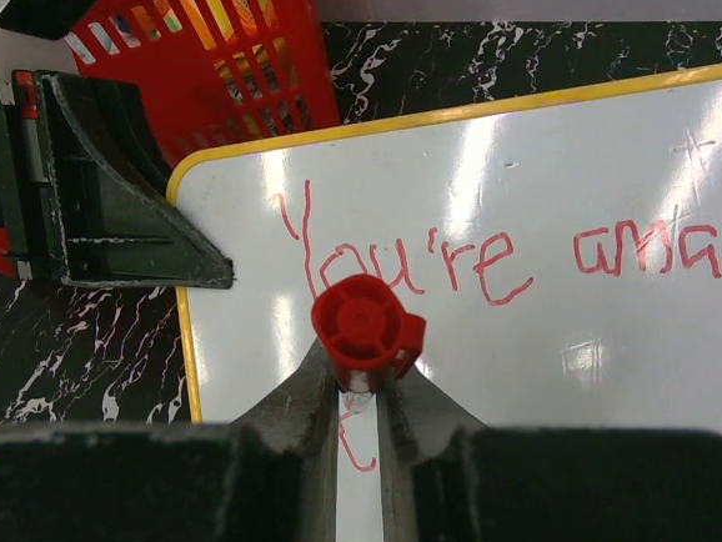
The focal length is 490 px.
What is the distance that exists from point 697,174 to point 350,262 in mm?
150

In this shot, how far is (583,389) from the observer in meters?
0.208

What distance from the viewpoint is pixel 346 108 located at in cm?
53.9

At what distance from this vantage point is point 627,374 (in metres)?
0.203

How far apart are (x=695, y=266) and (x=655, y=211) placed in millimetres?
27

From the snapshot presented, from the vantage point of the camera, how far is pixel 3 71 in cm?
22.4

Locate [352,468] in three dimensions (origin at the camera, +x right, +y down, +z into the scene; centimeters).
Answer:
(-0.4, 9.8, 24.0)

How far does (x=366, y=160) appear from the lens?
0.230m

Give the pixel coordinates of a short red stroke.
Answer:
(349,452)

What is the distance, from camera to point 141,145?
26.3 centimetres

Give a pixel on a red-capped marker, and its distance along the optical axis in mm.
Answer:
(362,327), 66 mm

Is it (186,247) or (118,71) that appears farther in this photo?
(118,71)

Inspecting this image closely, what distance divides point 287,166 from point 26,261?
0.131m

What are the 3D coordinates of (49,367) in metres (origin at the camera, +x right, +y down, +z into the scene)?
(-0.286, 0.089, 0.446)

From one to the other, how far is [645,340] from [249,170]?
19.7 centimetres

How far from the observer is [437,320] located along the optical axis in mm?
225

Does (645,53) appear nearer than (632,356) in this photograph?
No

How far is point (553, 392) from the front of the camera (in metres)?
0.212

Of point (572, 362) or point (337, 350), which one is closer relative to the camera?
point (337, 350)
